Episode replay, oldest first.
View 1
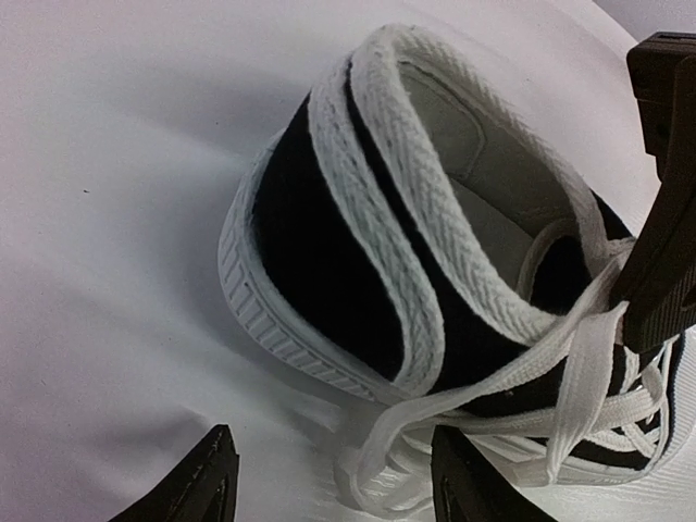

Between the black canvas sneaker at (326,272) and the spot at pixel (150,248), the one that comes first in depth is the black canvas sneaker at (326,272).
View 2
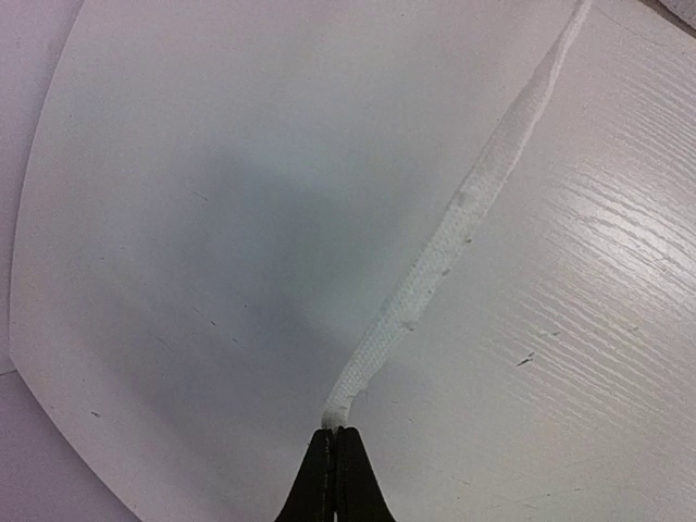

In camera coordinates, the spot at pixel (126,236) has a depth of 21.9 cm.
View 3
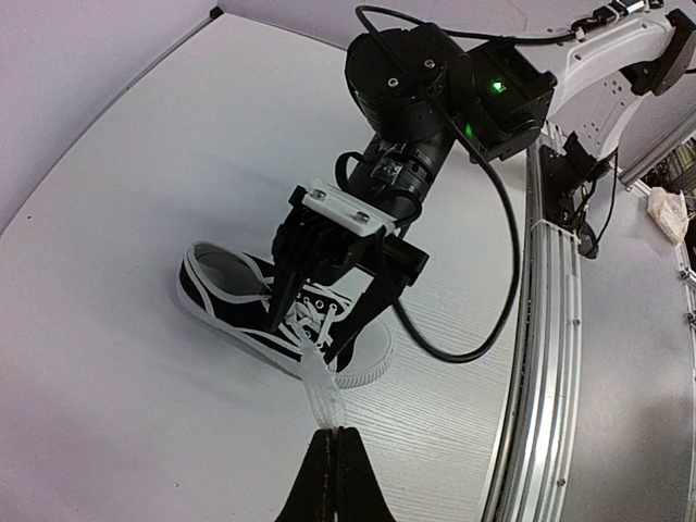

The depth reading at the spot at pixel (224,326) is 35.9 cm.
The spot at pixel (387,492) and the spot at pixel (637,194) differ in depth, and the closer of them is the spot at pixel (387,492).
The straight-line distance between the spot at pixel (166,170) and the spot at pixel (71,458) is 38.0 cm.
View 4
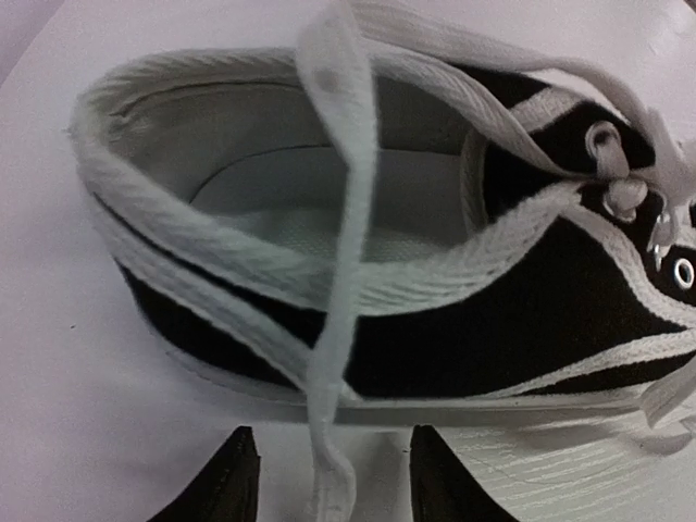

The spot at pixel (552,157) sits 6.5 cm from the camera.
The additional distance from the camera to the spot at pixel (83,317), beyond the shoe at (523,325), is 7.3 cm.
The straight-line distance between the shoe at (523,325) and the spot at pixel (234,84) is 6.9 cm.
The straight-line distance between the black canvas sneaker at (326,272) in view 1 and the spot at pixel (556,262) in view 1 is 7.5 cm.
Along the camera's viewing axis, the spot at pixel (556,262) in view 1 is 10.0 cm out.
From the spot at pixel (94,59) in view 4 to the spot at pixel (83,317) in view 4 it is 20.5 cm.
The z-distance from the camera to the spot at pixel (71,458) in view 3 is 28.0 cm.
